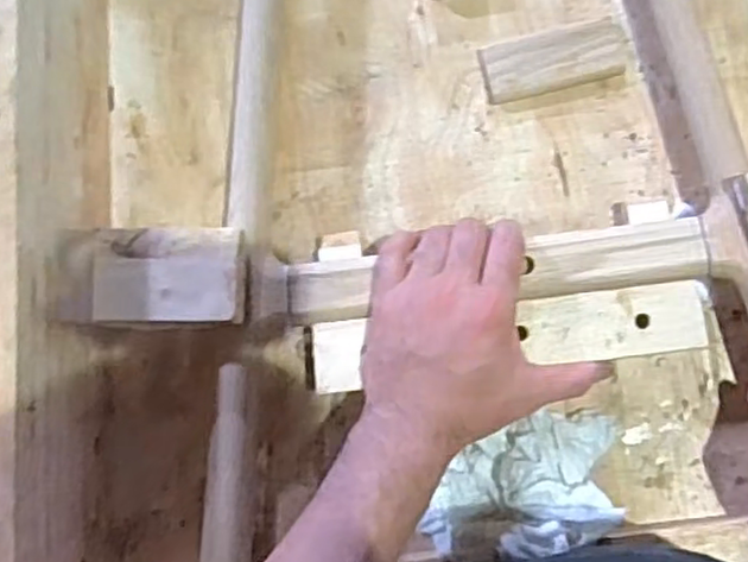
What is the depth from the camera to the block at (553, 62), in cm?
60.4
